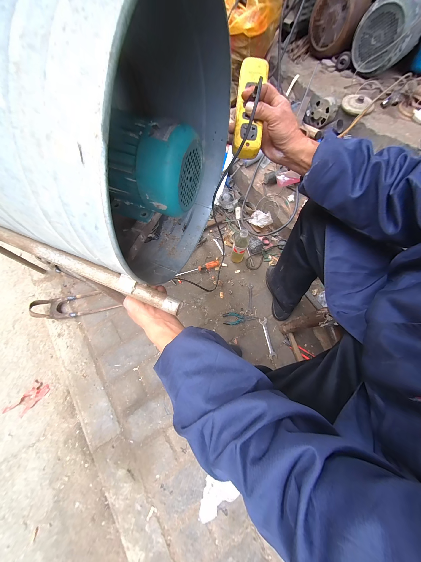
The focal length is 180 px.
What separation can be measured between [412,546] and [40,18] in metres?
0.428

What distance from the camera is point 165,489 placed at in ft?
2.066

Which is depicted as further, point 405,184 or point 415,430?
point 405,184

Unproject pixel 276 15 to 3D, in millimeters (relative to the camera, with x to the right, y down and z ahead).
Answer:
(303, -1213, 821)

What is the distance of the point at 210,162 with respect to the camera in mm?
455

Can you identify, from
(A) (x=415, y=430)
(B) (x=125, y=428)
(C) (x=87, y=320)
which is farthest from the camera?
(C) (x=87, y=320)

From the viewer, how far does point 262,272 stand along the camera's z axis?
0.917 metres

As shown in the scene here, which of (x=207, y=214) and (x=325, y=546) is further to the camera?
(x=207, y=214)

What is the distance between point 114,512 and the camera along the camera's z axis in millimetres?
616

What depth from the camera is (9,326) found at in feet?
3.286

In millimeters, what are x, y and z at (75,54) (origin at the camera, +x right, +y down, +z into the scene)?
(-96, -160, 127)

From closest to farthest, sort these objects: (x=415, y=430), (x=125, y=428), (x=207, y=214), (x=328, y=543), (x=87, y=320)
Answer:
1. (x=328, y=543)
2. (x=415, y=430)
3. (x=207, y=214)
4. (x=125, y=428)
5. (x=87, y=320)

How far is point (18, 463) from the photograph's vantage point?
2.512 feet

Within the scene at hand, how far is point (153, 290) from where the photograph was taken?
27.9 centimetres

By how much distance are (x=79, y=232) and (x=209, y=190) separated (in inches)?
14.90

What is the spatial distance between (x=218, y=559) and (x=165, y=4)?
1333 mm

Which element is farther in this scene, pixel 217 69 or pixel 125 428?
pixel 125 428

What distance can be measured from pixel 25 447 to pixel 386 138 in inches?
84.72

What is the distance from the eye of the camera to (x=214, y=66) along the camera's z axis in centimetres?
30.1

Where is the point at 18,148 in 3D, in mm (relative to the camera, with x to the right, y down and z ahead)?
(-167, -116, 156)

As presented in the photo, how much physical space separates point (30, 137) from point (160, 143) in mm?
142

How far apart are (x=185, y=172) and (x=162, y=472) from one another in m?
0.942

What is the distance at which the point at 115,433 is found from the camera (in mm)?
685
